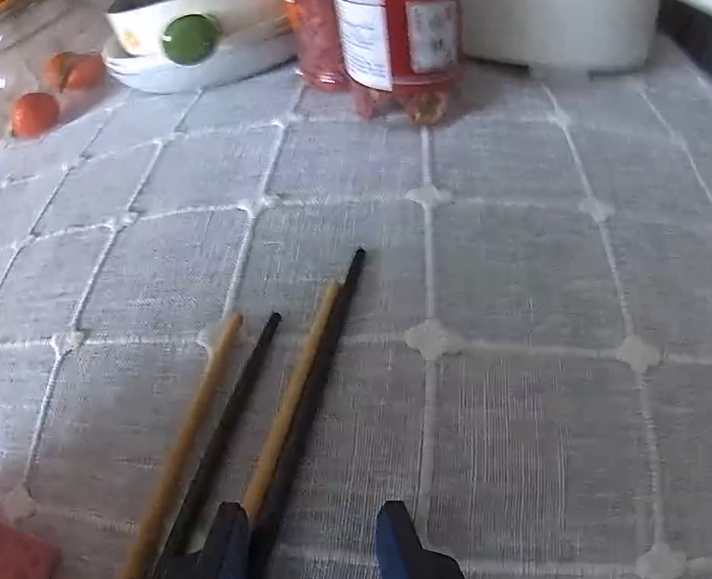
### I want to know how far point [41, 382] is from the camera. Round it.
16 cm

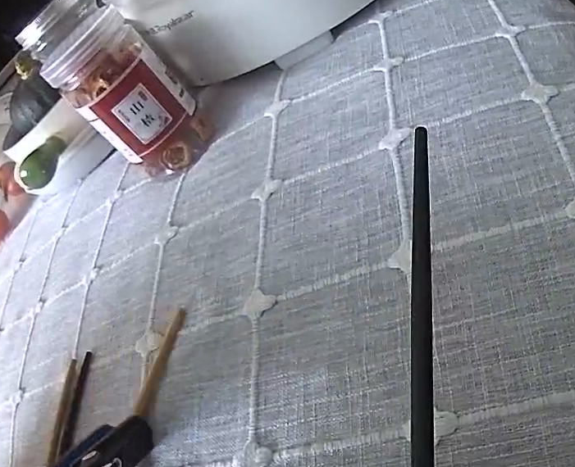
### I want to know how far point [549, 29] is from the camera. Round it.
23 cm

